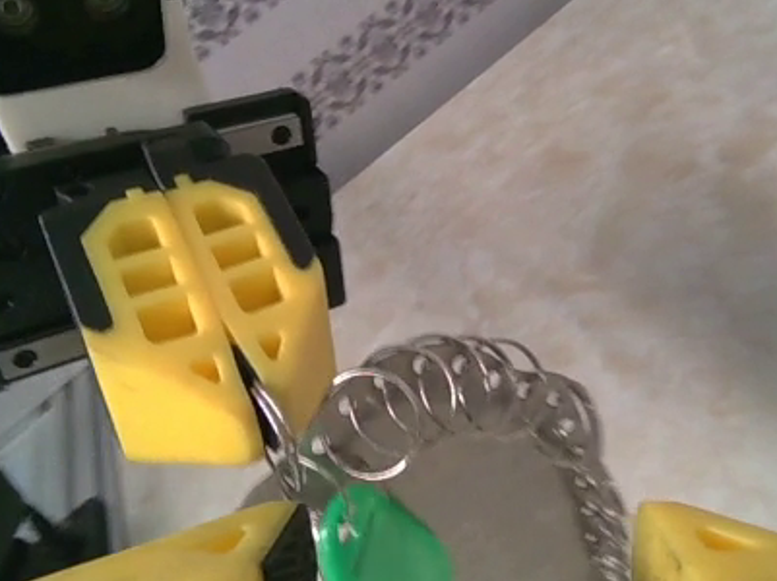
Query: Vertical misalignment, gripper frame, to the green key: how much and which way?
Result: down by 0.036 meters
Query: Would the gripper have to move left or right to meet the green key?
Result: left
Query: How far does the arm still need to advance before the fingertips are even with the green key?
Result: 0.030 meters
